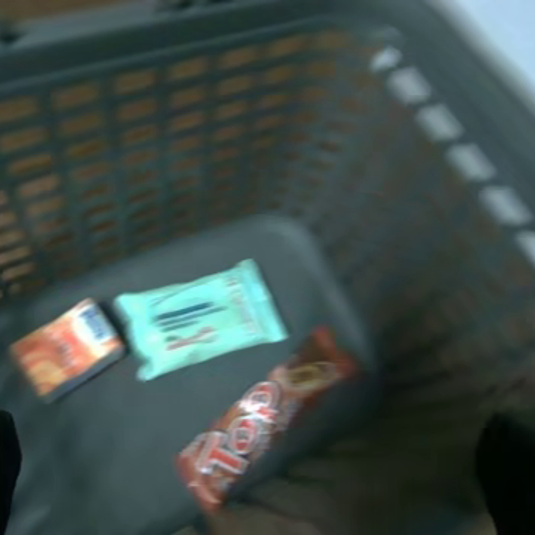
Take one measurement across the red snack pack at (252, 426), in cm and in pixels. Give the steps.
Physical size ≈ 17.7 cm
Edge pixels: (189, 489), (335, 345)
Size in pixels = √((335 - 189)² + (489 - 345)²) = 205 px
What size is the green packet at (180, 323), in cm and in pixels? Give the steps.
Physical size ≈ 13.7 cm
Edge pixels: (127, 339), (271, 296)
Size in pixels = √((271 - 127)² + (339 - 296)²) = 150 px
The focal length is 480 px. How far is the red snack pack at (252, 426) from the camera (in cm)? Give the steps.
Depth = focal length × physical size / size in pixels = 480 × 17.7 / 205 = 41.4 cm
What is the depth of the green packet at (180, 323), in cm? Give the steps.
Depth = focal length × physical size / size in pixels = 480 × 13.7 / 150 = 43.8 cm
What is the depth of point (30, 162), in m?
0.311
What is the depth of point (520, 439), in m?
0.082
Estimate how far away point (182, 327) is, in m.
0.421
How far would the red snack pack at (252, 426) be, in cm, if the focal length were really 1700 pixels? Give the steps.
Depth = focal length × physical size / size in pixels = 1700 × 17.7 / 205 = 146.8 cm
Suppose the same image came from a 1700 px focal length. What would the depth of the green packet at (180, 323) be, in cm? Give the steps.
Depth = focal length × physical size / size in pixels = 1700 × 13.7 / 150 = 155.3 cm
